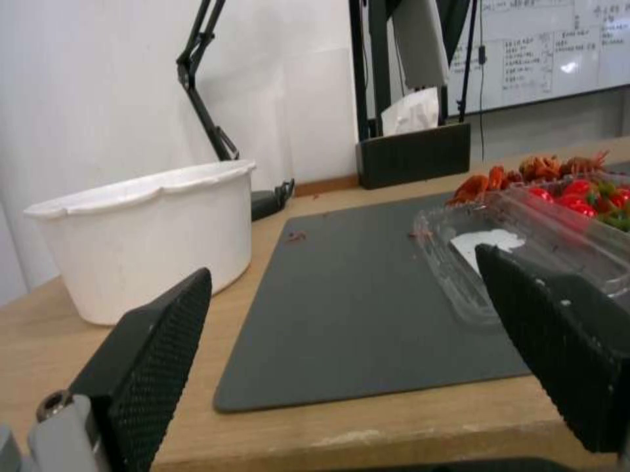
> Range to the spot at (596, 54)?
Roughly 2353 mm.
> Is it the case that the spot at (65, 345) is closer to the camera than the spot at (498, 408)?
Nope.
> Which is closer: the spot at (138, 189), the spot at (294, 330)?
The spot at (294, 330).
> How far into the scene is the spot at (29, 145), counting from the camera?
Roughly 789 mm.
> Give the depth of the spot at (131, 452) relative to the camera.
Roughly 73 mm.
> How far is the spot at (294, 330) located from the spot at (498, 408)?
Roughly 140 mm.
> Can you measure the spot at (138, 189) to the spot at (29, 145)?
Roughly 594 mm.
